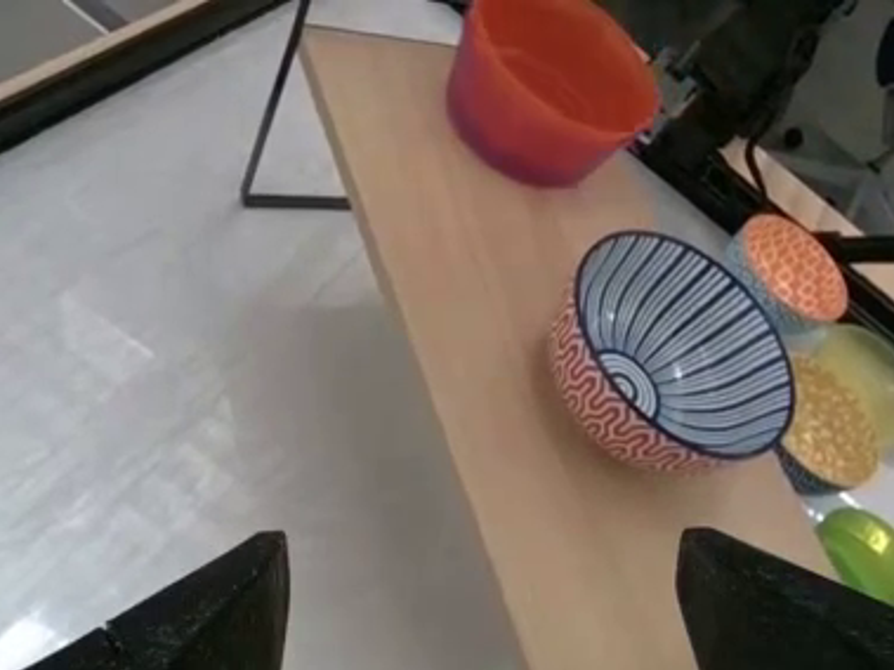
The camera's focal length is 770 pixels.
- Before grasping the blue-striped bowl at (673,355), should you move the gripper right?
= Yes.
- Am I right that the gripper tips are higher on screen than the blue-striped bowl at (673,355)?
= No.
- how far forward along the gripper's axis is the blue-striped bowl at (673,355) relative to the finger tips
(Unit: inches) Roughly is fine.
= 11
